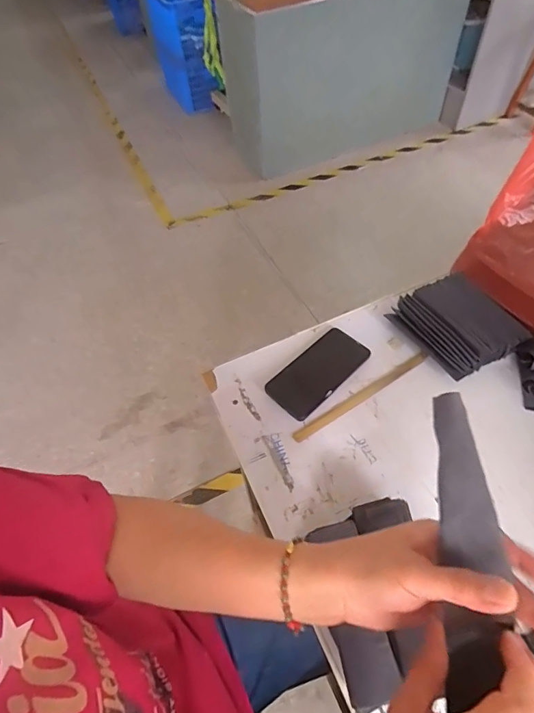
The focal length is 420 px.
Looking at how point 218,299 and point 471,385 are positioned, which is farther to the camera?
point 218,299

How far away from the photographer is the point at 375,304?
2.369ft

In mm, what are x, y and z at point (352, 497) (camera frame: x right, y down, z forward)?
(108, 178, 537)

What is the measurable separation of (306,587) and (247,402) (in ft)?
1.086

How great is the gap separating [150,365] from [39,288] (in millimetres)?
729

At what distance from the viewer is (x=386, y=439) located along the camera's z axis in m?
0.580

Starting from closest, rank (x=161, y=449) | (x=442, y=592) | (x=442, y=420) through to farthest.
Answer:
(x=442, y=592)
(x=442, y=420)
(x=161, y=449)

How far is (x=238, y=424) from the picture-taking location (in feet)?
1.970

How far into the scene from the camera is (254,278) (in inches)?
71.13

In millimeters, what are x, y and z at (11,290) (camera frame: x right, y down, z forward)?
(-1205, -313, 1954)

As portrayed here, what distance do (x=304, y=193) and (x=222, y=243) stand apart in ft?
1.860

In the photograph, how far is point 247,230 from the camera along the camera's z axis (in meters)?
1.941

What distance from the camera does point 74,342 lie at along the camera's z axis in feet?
5.903

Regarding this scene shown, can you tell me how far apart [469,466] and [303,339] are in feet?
1.306

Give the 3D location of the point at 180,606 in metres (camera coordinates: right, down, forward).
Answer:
(-0.071, 0.206, 0.353)

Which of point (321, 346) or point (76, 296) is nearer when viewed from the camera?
point (321, 346)

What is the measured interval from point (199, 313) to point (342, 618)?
1.579 m

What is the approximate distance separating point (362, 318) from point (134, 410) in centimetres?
104.9

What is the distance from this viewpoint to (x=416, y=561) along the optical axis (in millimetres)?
289

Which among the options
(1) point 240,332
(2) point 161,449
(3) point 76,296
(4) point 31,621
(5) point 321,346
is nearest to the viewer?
(4) point 31,621

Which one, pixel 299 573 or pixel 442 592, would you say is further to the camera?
pixel 299 573

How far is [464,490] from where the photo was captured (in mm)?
297

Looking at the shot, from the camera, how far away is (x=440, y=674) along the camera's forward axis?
0.273 meters
